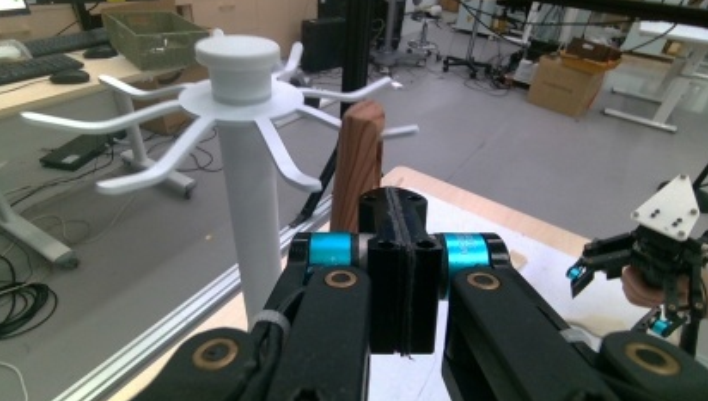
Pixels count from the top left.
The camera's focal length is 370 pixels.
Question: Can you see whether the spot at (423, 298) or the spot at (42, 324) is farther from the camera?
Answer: the spot at (42, 324)

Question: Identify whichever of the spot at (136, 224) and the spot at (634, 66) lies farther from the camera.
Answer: the spot at (634, 66)

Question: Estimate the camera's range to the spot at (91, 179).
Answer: 1.81m

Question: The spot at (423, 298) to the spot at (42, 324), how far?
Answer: 1.55m

